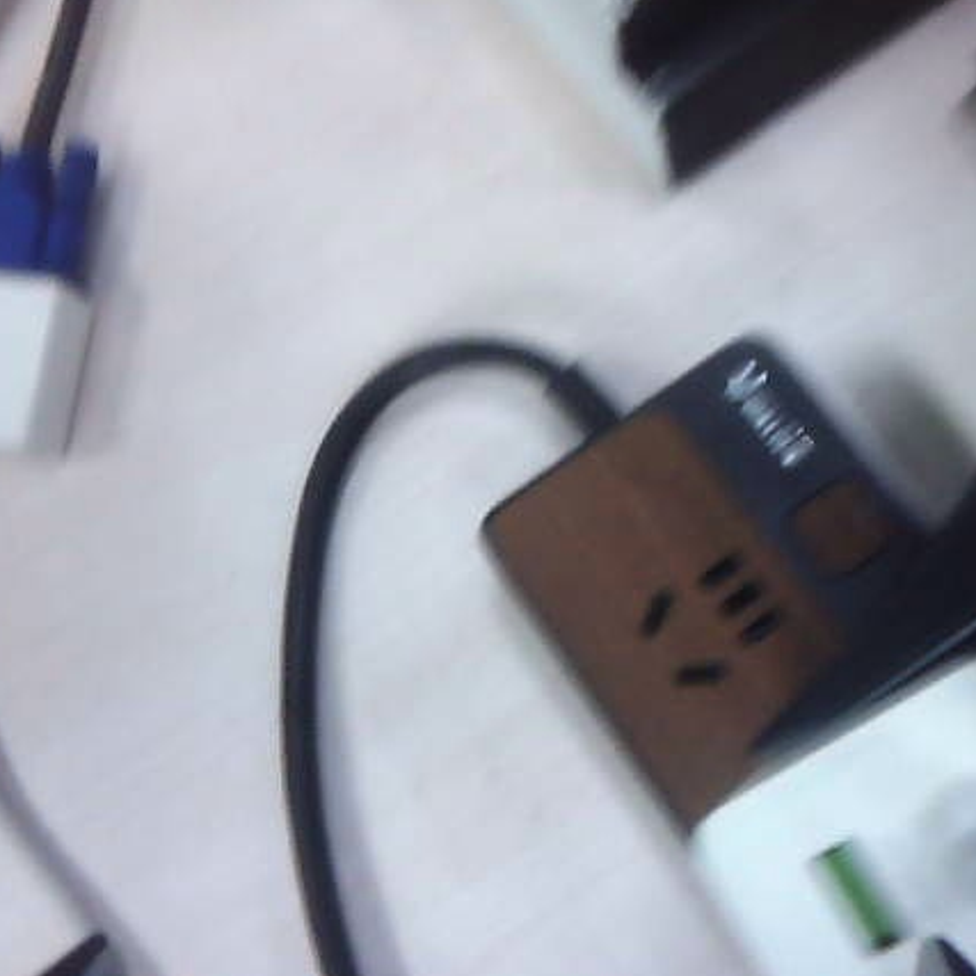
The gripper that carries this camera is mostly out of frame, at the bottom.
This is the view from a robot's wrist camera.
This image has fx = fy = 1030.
- Determine the axial distance between the fingertips and the blue connector seen at x=19, y=213.
(A) 0.383 meters
(B) 0.181 meters
- (B) 0.181 meters
- If the end effector should aim straight at the blue connector seen at x=19, y=213, what in-plane move is needed?
(A) left by 0.130 meters, up by 0.028 meters
(B) left by 0.130 meters, down by 0.028 meters
(C) right by 0.130 meters, up by 0.028 meters
(D) right by 0.130 meters, down by 0.028 meters
- (A) left by 0.130 meters, up by 0.028 meters
